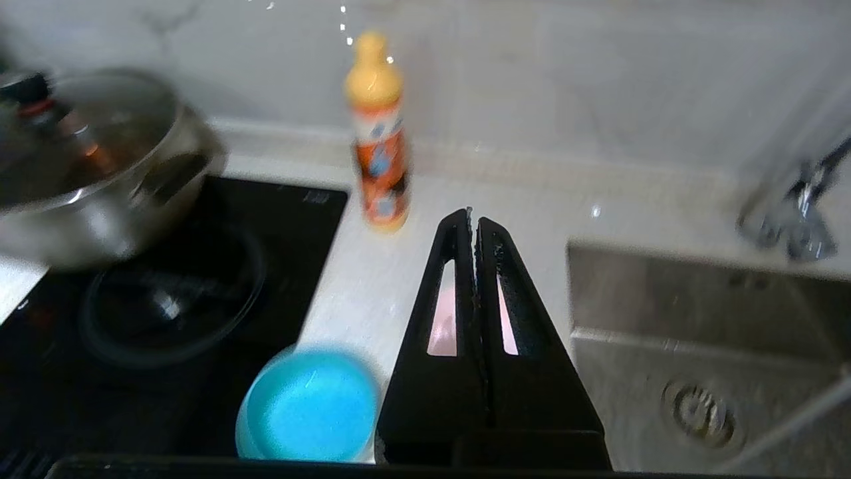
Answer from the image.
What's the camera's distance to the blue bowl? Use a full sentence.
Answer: The blue bowl lies at roughly 0.41 metres from the camera.
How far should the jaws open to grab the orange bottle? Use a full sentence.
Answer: The orange bottle is approximately 0.05 metres in width.
